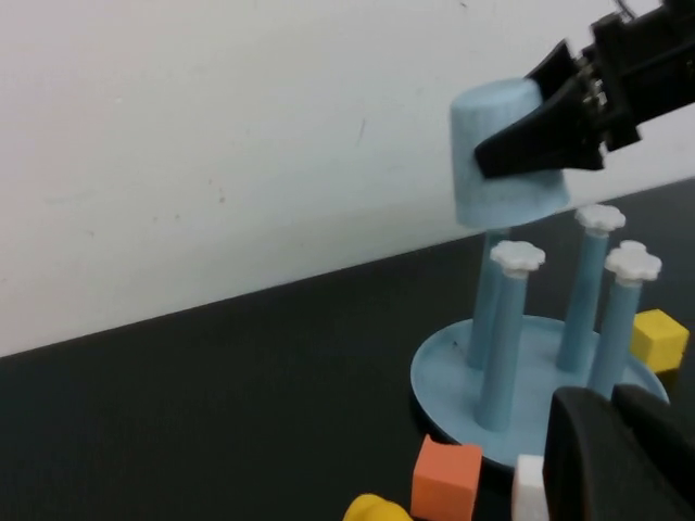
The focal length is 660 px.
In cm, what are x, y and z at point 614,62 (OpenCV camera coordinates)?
(16.0, -12.1, 38.8)

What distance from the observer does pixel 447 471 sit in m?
0.398

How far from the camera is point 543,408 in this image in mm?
501

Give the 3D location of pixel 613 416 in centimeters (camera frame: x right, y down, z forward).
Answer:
(4.1, 2.2, 10.0)

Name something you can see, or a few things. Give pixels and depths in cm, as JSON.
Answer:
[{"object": "cup", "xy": [508, 200], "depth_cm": 44.5}, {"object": "stand", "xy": [446, 368], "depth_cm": 53.7}]

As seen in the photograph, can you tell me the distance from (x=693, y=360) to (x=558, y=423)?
0.530 metres

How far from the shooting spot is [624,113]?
380mm

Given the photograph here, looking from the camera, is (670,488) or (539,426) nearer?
(670,488)

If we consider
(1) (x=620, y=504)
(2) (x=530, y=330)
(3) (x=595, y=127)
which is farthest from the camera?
(2) (x=530, y=330)

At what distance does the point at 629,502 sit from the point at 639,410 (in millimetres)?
27

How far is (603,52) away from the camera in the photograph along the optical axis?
1.286ft

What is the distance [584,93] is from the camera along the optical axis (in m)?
0.389

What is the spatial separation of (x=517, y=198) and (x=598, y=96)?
8.4cm

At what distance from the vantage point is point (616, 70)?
386mm

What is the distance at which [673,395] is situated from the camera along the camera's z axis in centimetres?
51.9

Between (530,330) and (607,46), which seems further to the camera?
(530,330)

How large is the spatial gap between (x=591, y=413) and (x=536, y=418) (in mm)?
413

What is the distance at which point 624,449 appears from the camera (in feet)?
0.296
